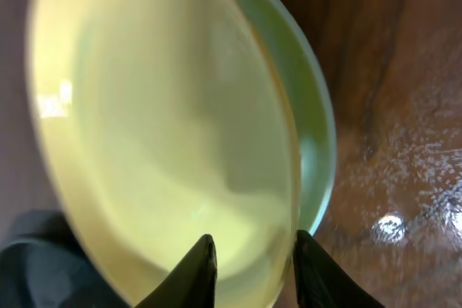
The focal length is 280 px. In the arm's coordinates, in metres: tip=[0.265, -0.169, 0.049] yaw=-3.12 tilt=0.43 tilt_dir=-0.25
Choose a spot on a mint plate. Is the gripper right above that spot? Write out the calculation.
Mint plate: at (320, 146)
Where the gripper would land: (289, 193)
Error right in the picture ≈ 0.013 m
Error up in the picture ≈ 0.026 m
Picture right, in the arm's axes = (cos(yaw), sin(yaw)) = (cos(-3.12), sin(-3.12)) = (-1.000, -0.022)
Picture up, in the arm's axes = (-sin(yaw), cos(yaw)) = (0.022, -1.000)
Move = error right * picture right + error up * picture up = 0.013 * (-1.000, -0.022) + 0.026 * (0.022, -1.000) = (-0.012, -0.026) m
Target = tip + move = (0.265, -0.169) + (-0.012, -0.026) = (0.253, -0.195) m
Length of the move = sqrt((-0.012)^2 + (-0.026)^2) = 0.029 m
Lined up (within 0.02 m)? 0.029 >= 0.02, so no
